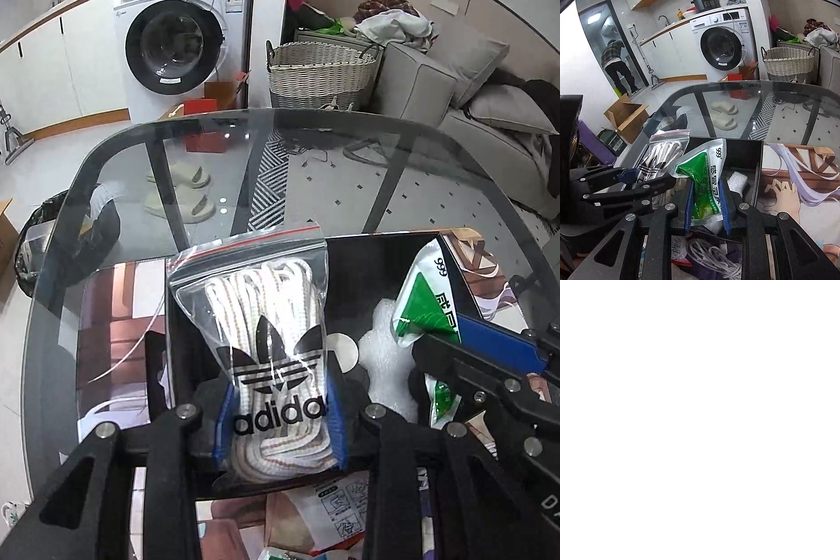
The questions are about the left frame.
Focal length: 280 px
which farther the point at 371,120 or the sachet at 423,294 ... the point at 371,120
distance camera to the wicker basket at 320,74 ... 76.0 cm
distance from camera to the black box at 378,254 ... 16.8 cm
